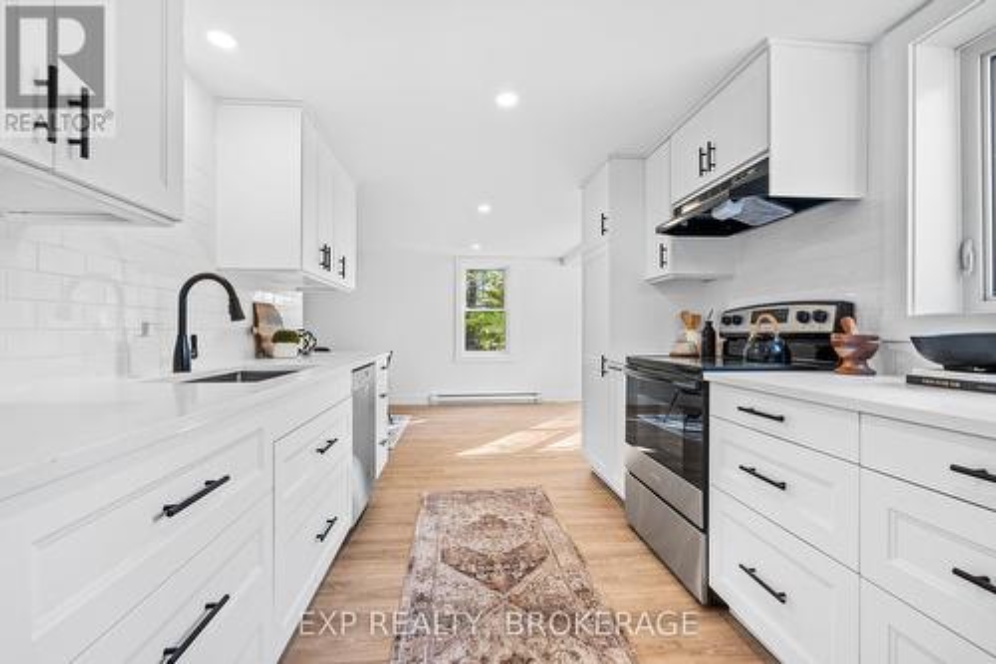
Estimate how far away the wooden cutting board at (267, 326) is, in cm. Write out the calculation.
Edges: (267, 302), (268, 357)
Physical size: about 32.0 cm
Size in the image = sqrt((268 - 267)^2 + (357 - 302)^2) = 55 px
Focal length: about 460 px
Distance from the camera = focal length * physical size / size in the image = 460 * 32.0 / 55 = 267.6 cm
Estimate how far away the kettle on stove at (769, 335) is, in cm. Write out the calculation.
Edges: (767, 312), (767, 363)
Physical size: about 24.5 cm
Size in the image = 363 - 312 = 51 px
Distance from the camera = focal length * physical size / size in the image = 460 * 24.5 / 51 = 221.0 cm
